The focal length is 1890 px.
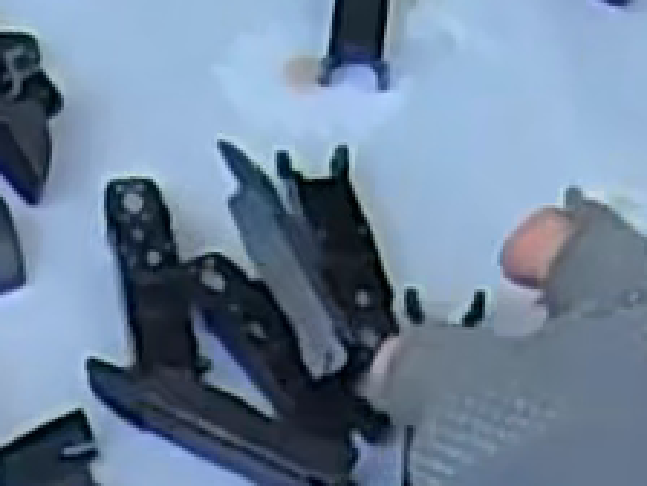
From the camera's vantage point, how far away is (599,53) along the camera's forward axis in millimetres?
525

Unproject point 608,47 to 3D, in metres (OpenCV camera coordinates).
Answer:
(0.078, -0.054, 0.528)

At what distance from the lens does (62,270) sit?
0.449 metres

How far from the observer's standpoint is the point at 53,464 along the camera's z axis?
1.348 feet

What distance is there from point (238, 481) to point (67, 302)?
0.064 meters

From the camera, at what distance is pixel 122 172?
1.550 feet

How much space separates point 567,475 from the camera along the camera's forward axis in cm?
35.5

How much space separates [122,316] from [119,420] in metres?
0.031

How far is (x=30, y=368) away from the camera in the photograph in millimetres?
427

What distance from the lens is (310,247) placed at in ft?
1.472

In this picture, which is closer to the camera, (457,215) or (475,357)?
(475,357)

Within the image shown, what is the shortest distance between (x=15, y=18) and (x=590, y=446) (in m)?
0.229

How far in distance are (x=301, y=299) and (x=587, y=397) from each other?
0.095m

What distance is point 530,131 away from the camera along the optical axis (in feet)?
1.640

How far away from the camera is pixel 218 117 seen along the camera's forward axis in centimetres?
49.2

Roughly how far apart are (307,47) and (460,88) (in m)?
0.043

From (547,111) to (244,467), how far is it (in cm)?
14.5

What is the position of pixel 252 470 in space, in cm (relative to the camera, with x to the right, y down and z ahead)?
(-1.6, 5.0, 41.6)

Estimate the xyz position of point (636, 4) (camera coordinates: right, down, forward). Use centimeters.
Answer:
(8.8, -6.7, 54.0)
